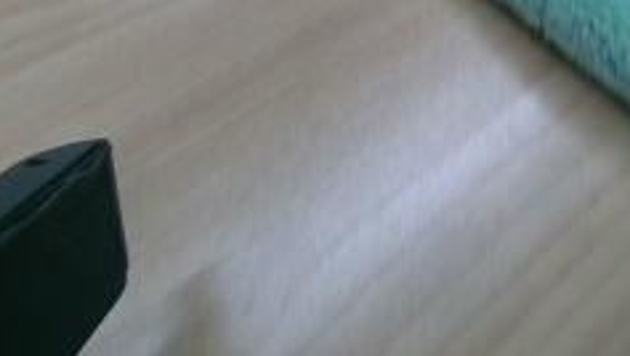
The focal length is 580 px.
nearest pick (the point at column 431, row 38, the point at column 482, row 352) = point at column 482, row 352
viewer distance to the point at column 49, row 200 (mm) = 73
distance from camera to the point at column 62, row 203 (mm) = 75
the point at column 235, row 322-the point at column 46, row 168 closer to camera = point at column 46, row 168
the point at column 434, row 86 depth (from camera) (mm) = 141
